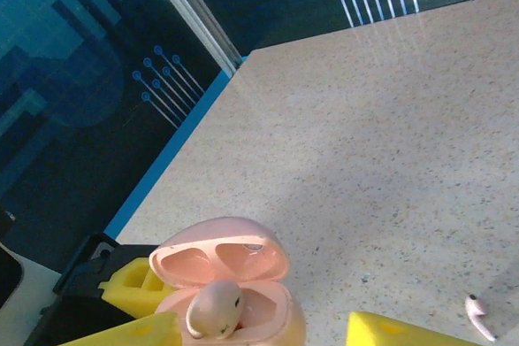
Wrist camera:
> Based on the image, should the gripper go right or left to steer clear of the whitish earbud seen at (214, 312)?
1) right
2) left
1
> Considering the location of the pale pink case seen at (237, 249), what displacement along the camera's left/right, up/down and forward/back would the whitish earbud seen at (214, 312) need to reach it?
right by 0.6 cm, then up by 1.5 cm, then forward by 1.3 cm
